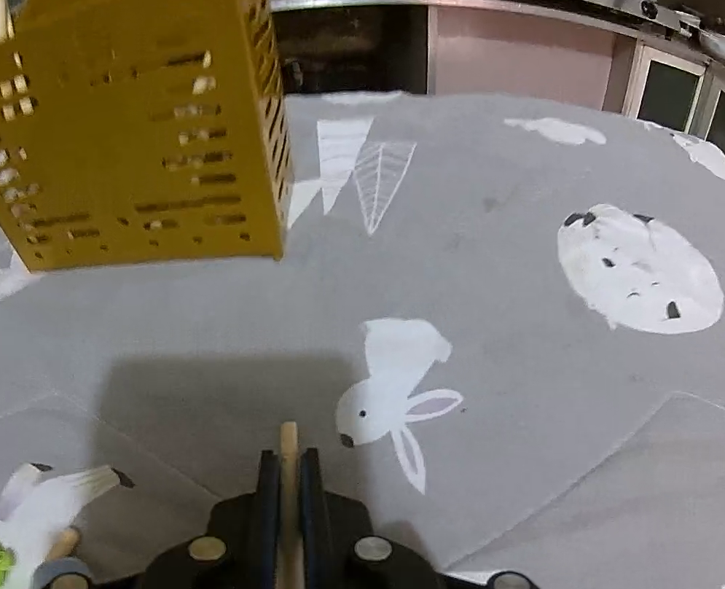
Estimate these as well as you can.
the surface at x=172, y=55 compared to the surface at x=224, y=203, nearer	surface at x=172, y=55
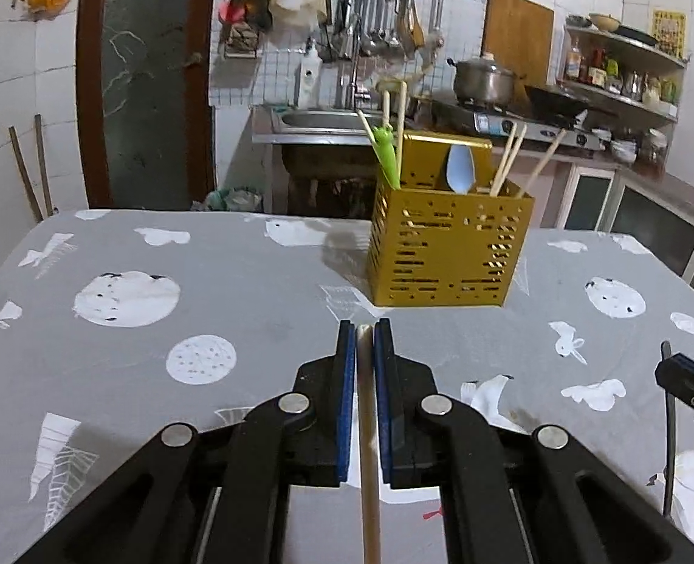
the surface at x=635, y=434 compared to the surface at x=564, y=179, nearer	surface at x=635, y=434
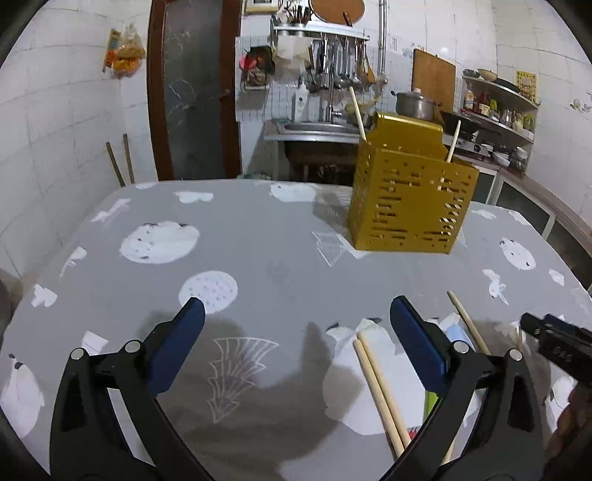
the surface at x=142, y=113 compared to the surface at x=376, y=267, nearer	surface at x=376, y=267
